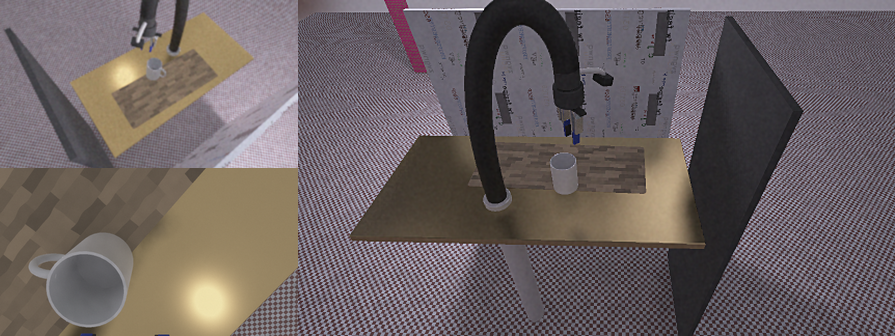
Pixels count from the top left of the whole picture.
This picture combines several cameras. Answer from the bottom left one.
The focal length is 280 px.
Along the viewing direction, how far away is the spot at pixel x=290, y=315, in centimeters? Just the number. 138.1
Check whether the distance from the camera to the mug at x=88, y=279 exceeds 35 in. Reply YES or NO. NO.
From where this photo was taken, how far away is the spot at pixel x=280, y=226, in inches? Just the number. 15.3
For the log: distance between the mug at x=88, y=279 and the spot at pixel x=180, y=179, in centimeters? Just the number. 19.4
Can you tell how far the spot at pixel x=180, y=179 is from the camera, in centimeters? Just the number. 37.3
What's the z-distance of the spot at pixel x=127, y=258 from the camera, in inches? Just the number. 13.5
